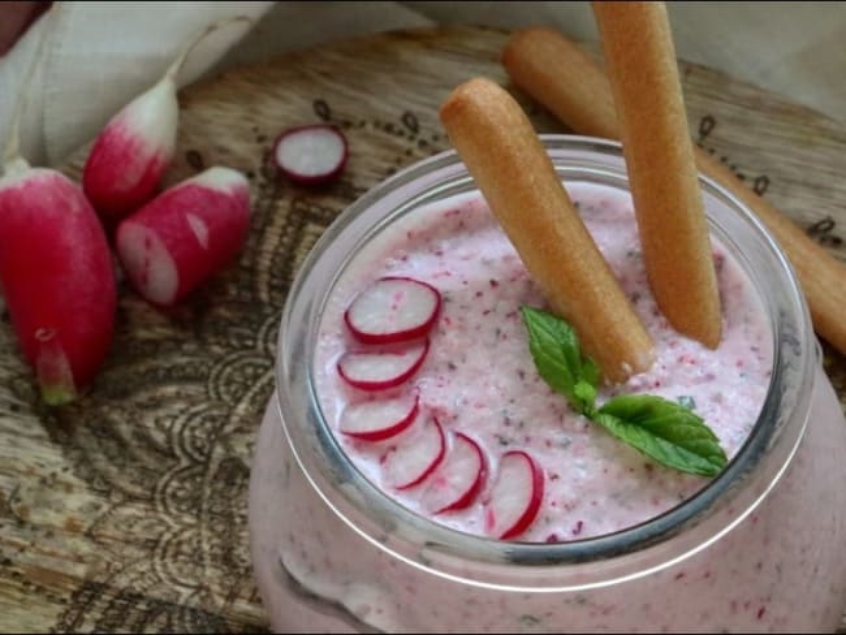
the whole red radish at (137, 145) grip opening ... 1.6 cm
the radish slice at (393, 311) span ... 1.7 cm
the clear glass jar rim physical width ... 8.4 cm
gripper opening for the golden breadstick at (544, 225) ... 1.2 cm
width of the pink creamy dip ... 7.5 cm
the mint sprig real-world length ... 4.2 cm
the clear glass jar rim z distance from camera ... 35.9 cm
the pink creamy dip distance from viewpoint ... 38.7 cm
